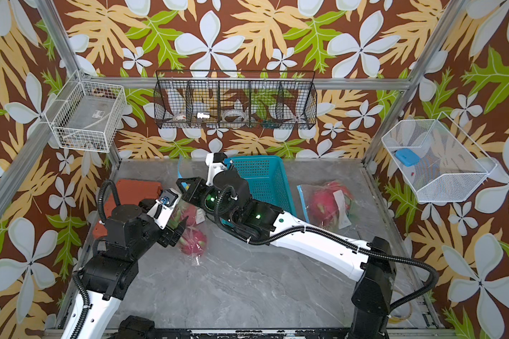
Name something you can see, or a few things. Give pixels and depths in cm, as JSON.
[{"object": "blue sponge in basket", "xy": [407, 156], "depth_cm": 87.1}]
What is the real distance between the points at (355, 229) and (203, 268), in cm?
58.8
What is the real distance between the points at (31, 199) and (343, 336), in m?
0.973
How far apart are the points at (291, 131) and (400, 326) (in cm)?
79.0
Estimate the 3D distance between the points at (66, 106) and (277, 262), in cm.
86.4
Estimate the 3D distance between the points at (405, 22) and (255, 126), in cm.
54.8
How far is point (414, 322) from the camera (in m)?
0.799
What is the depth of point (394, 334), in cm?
78.9
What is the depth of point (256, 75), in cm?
94.1
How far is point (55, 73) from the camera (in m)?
0.833
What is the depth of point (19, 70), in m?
0.682
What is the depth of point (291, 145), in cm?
119.8
